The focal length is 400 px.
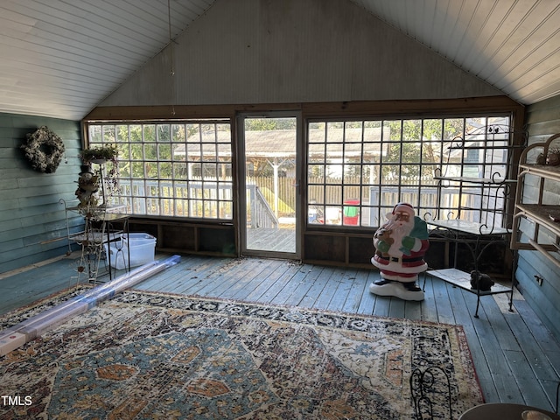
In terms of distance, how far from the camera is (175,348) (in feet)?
9.30

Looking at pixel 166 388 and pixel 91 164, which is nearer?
pixel 166 388

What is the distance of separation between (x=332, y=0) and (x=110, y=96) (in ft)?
10.2

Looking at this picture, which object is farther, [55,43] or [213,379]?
[55,43]

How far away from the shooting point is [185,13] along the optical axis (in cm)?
470

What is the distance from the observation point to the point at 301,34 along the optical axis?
4.61 meters

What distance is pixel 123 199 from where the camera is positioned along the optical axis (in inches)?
227

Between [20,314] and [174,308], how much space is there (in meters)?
1.29

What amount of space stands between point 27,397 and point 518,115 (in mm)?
4632

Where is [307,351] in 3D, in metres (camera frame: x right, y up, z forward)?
(0.19, -0.98, 2.79)

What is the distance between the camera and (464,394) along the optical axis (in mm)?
2287

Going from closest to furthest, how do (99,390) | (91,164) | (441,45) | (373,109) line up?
(99,390), (441,45), (373,109), (91,164)

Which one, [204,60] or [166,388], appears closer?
[166,388]

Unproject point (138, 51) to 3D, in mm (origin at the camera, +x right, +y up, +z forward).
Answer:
(-1700, 1911, 4871)

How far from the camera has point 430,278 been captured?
4.37 metres

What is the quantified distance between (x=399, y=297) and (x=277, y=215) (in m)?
2.76

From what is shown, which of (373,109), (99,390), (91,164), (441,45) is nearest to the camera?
(99,390)

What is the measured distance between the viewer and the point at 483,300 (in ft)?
12.3

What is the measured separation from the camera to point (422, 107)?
4340 mm

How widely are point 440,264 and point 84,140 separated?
4.90m

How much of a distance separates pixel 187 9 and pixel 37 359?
3866 mm

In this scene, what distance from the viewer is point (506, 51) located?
270cm

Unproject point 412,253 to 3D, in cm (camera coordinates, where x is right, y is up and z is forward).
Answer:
(122, -40, 373)
